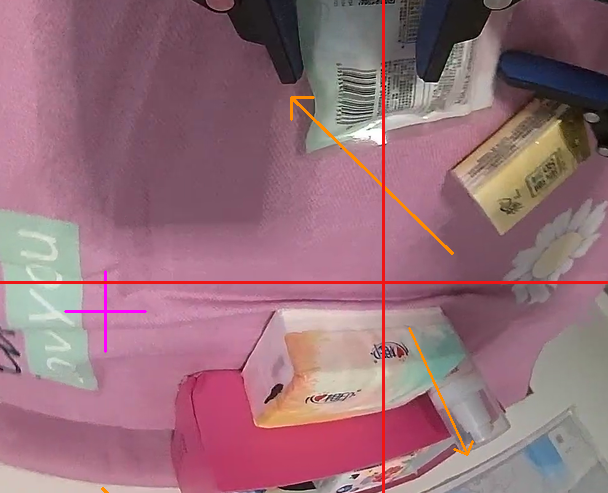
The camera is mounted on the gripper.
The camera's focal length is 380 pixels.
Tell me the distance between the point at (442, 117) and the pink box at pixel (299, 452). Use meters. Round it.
0.23 metres.

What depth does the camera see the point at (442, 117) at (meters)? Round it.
0.15 metres.

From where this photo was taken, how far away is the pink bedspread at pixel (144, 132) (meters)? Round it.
0.12 metres.

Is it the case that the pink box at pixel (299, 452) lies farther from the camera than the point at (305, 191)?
Yes.

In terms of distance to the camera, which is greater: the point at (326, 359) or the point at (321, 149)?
The point at (326, 359).

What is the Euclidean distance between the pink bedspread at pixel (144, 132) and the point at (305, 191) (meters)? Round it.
0.07 metres.

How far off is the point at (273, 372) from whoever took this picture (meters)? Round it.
0.22 metres.

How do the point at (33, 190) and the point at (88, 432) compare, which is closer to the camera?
The point at (33, 190).

